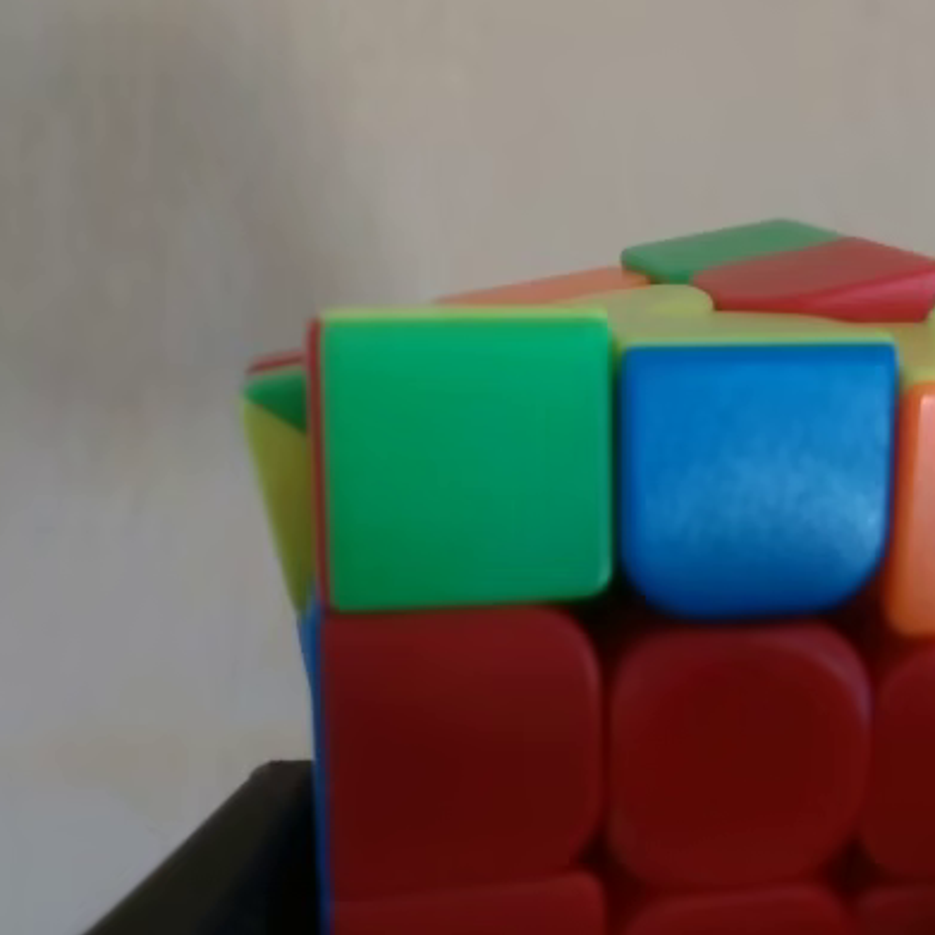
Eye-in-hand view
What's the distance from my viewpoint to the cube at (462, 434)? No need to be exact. approximately 8 cm
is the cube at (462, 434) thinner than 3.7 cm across yes
